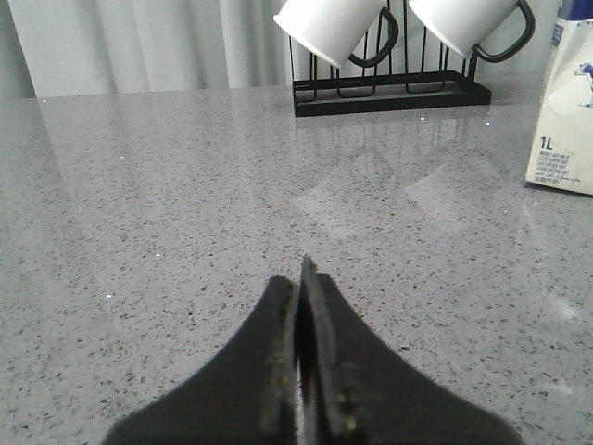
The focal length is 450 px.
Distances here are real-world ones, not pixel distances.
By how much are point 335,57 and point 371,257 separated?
11.14 inches

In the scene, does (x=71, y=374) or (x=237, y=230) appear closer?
(x=71, y=374)

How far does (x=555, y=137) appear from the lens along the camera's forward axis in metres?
0.31

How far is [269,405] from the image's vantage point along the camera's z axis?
6.2 cm

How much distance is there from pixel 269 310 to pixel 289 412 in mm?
34

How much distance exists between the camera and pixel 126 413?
0.583ft

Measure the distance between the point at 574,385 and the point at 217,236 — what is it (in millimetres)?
203

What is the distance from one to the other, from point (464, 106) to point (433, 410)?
1.710 feet

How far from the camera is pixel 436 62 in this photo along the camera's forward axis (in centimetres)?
68.7

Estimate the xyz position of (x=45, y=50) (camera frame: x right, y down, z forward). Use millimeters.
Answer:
(-370, -223, 674)

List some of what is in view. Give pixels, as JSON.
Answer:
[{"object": "black wire rack", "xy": [389, 93]}]

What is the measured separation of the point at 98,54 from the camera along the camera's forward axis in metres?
0.68

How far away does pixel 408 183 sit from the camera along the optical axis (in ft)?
1.15

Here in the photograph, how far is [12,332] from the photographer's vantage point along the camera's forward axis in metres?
0.22

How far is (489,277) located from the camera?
24.0cm

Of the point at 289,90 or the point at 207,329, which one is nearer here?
the point at 207,329

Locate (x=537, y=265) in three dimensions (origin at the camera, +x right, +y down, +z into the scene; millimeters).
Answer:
(130, 34, 247)

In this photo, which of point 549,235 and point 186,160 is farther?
point 186,160
